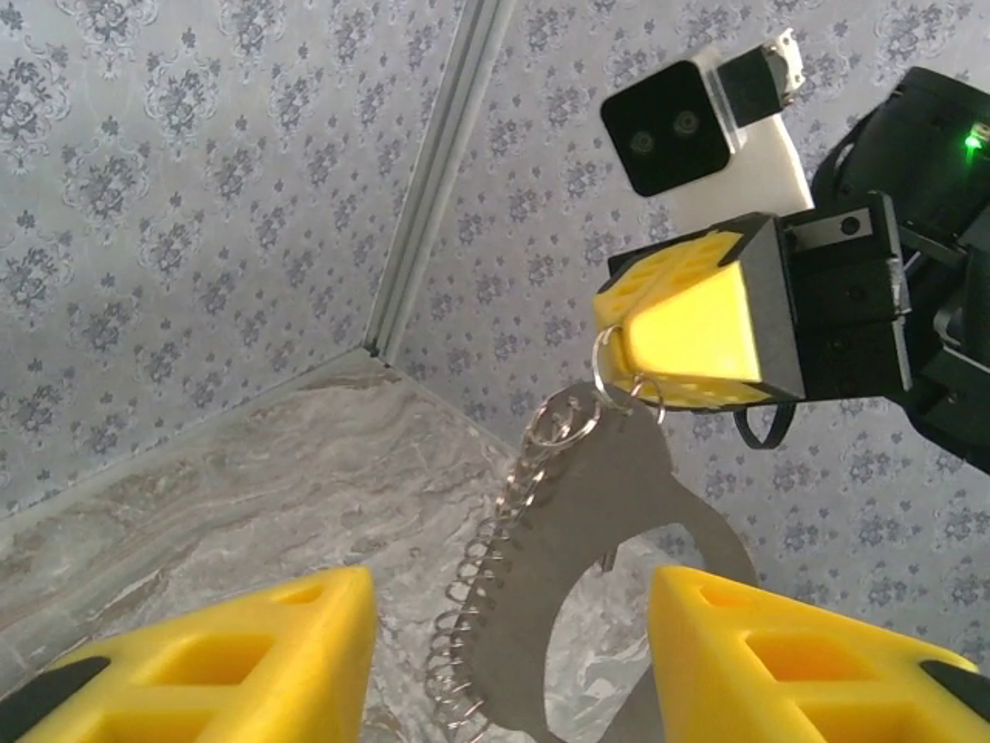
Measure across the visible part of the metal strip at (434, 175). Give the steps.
Actual size ≈ 5.1 cm
Endpoints: (415, 169), (452, 181)
Apparent size = √((452 - 415)² + (181 - 169)²) = 39 px
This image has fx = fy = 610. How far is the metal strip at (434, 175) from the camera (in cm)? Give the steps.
Distance = focal length · actual size / apparent size = 610 · 5.1 / 39 = 79.8 cm
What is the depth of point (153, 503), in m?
0.590
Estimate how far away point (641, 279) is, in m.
0.197
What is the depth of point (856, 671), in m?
0.064
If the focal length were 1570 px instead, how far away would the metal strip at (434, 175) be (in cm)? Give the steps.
Distance = focal length · actual size / apparent size = 1570 · 5.1 / 39 = 205.3 cm
